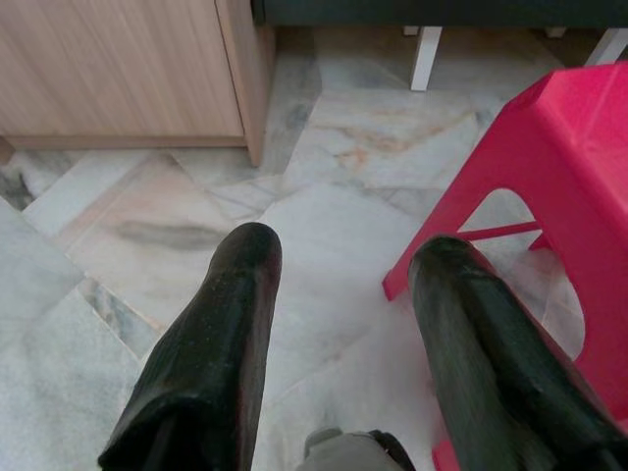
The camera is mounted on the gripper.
Operator: Estimate depth: the point at (394, 403).
[a] 1180 mm
[b] 621 mm
[c] 326 mm
Robot: b
Operator: Compare the depth of the point at (225, 252) and the point at (95, 321). Which is farther?
[a] the point at (95, 321)
[b] the point at (225, 252)
Robot: a
Operator: Is the point at (434, 174) less than 2000 mm away from where the picture was taken?
[a] Yes
[b] No
Robot: a
